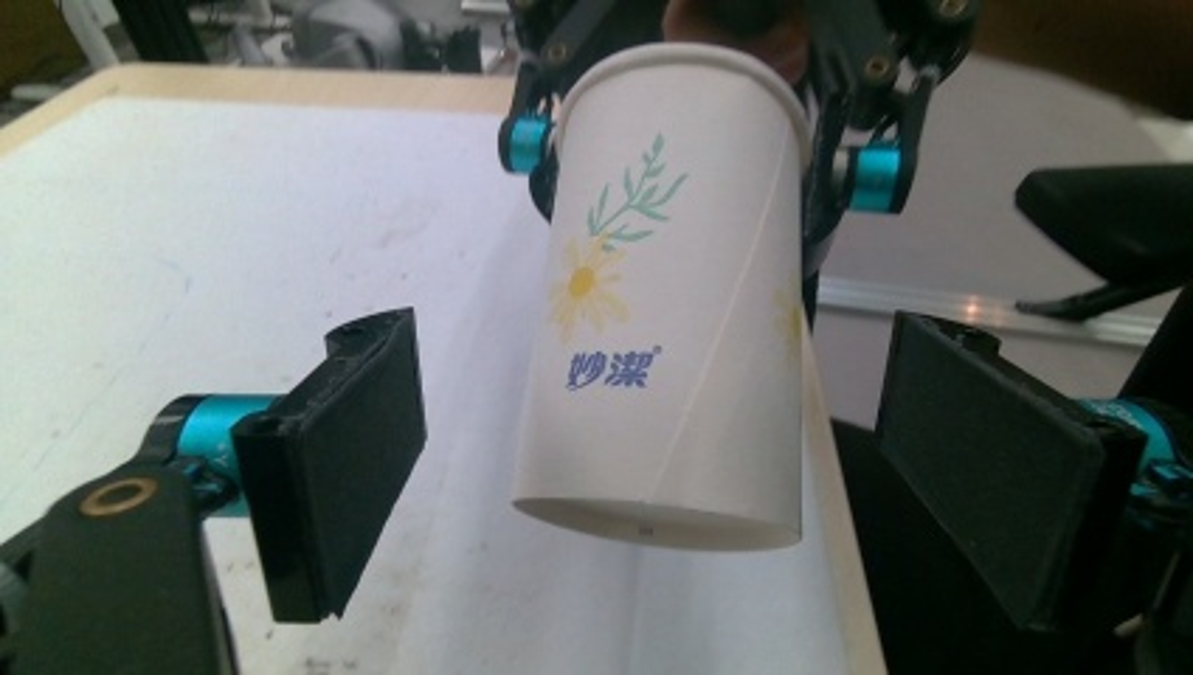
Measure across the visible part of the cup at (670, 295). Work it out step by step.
True size: about 4.7 cm
Opposite edges: (548, 293), (799, 299)
Apparent size = sqrt((799 - 548)^2 + (299 - 293)^2) = 251 px
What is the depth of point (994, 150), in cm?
163.3
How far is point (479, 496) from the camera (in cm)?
22.8
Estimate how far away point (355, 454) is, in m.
0.079
